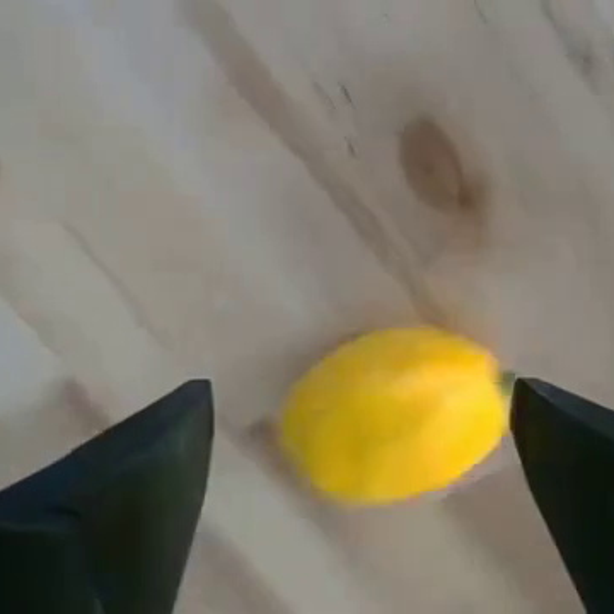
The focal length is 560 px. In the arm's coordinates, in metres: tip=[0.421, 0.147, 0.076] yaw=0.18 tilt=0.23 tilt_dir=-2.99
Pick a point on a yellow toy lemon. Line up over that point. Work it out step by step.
Yellow toy lemon: at (396, 411)
Spot straight below the gripper: (407, 285)
Offset right in the picture: about 0.002 m
Offset up in the picture: about -0.022 m
Picture right, in the arm's axes = (cos(yaw), sin(yaw)) = (cos(0.18), sin(0.18)) = (0.984, 0.179)
Picture up, in the arm's axes = (-sin(yaw), cos(yaw)) = (-0.179, 0.984)
Move = offset right * picture right + offset up * picture up = 0.002 * (0.984, 0.179) + (-0.022) * (-0.179, 0.984) = (0.006, -0.021) m
Goal = tip + move = (0.421, 0.147) + (0.006, -0.021) = (0.427, 0.126) m
Distance to move = sqrt(0.006^2 + (-0.021)^2) = 0.022 m
Lined up before moving (within 0.02 m)? 0.022 >= 0.02, so no
